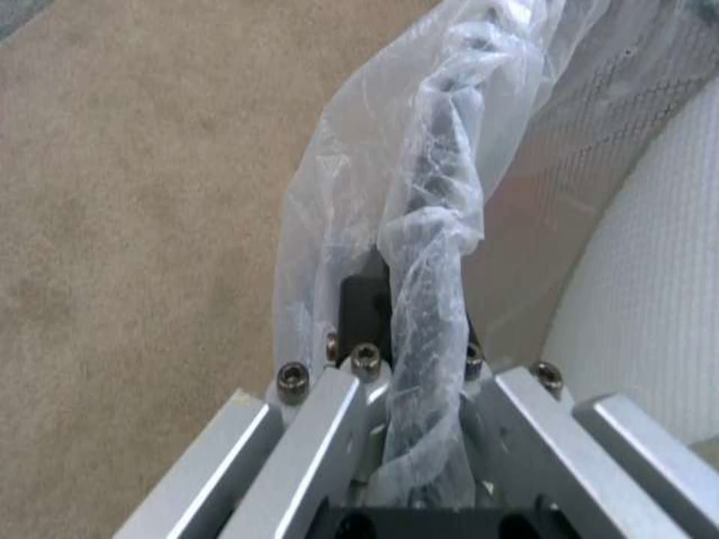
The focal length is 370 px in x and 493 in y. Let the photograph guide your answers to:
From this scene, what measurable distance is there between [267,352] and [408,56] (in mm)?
335

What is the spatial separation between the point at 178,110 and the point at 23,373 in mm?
327

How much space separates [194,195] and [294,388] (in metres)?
0.455

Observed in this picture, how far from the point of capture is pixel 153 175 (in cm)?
49.3

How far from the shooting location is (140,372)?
38.4cm

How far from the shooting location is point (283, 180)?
518 mm

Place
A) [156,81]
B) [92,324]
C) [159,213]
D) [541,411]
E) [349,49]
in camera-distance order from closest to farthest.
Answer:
[541,411], [92,324], [159,213], [156,81], [349,49]

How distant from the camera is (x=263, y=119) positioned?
1.851ft

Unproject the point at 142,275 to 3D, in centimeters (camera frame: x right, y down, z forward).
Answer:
(-25.7, 0.4, 43.1)

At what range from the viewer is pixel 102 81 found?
1.812 feet

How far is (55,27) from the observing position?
588 millimetres

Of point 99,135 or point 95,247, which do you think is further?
point 99,135

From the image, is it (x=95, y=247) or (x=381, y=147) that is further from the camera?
(x=95, y=247)

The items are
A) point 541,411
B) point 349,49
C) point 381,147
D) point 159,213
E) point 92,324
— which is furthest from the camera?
point 349,49

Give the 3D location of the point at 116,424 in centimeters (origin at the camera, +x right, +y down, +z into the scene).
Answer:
(-24.2, 11.5, 36.0)

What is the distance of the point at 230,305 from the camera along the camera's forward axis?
430mm

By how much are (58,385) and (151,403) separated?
9.4cm

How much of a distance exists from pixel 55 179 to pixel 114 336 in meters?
0.206

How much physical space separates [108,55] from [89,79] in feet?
0.167

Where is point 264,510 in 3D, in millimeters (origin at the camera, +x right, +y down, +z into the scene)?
(-16, 30, 60)

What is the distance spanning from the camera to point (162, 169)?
0.498 metres

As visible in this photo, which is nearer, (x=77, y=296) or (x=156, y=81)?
(x=77, y=296)

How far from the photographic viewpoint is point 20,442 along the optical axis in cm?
34.2
